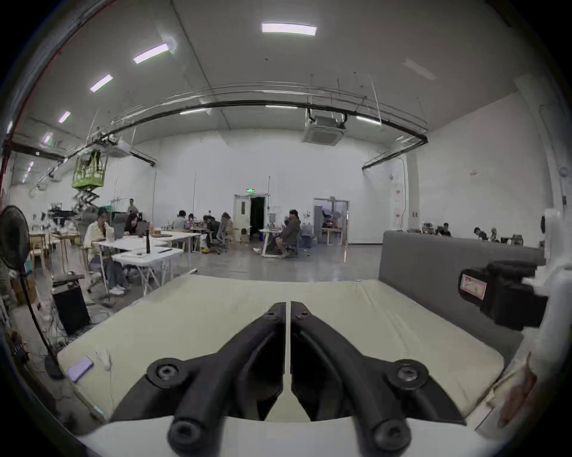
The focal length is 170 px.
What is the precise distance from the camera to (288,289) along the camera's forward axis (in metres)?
1.334

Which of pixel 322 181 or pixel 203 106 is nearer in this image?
pixel 203 106

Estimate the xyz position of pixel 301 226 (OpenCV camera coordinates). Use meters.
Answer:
(0.636, -0.091, 7.056)

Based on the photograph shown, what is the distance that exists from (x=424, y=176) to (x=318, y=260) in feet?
20.405

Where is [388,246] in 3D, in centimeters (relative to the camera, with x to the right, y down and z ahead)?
(95.9, 16.7, 140.0)

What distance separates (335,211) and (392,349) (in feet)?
23.616

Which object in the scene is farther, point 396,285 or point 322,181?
point 322,181

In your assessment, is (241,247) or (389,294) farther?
(241,247)

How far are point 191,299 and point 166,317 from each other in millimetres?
287

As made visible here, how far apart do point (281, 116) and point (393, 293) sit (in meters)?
7.059

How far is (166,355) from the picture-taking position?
1.501 ft

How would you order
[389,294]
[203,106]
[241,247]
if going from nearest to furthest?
1. [389,294]
2. [203,106]
3. [241,247]

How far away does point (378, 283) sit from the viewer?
1.412 metres

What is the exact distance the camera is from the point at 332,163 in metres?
7.157

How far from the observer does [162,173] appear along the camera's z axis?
6.769 m

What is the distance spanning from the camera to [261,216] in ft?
23.896

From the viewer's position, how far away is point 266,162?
703.6 centimetres

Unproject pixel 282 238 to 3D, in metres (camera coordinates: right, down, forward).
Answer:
(-0.099, 0.252, 4.378)

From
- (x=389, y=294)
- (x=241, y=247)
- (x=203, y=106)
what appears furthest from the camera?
(x=241, y=247)

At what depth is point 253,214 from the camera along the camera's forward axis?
726.1 centimetres

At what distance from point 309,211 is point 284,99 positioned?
180.44 inches

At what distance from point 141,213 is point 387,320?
10.185 m

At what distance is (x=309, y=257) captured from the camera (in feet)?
16.242
